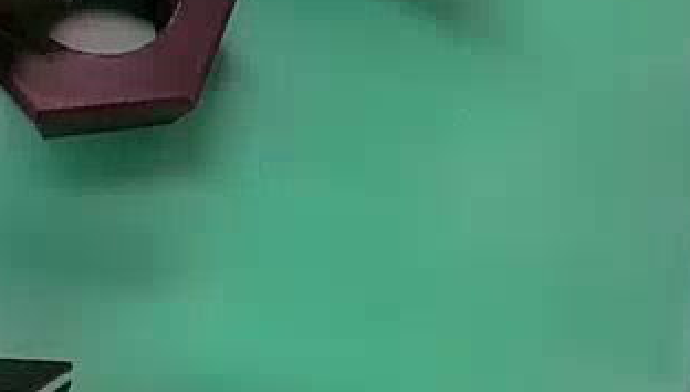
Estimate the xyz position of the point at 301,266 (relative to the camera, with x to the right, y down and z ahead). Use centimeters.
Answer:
(-2.1, 3.3, 22.7)

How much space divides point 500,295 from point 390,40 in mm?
162

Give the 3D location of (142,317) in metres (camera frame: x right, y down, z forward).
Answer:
(-0.083, 0.050, 0.190)

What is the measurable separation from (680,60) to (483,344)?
0.288m

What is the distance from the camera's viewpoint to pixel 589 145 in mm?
338

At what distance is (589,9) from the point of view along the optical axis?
1.116 ft

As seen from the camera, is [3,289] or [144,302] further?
[144,302]

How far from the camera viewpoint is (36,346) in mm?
171

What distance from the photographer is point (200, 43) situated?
6.17 inches

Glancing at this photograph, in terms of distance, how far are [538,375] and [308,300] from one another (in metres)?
0.173

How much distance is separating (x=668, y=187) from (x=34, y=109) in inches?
16.69

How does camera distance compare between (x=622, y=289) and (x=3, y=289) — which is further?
(x=622, y=289)

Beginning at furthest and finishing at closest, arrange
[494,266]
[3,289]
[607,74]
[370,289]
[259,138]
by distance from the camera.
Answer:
[607,74] → [494,266] → [370,289] → [259,138] → [3,289]

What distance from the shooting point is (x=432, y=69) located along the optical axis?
0.882ft

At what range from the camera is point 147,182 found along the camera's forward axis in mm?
191

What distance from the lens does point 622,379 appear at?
0.355 meters

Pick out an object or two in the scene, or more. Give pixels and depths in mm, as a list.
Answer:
- nut (208, 7): 159 mm

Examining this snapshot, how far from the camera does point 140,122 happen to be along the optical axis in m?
0.171
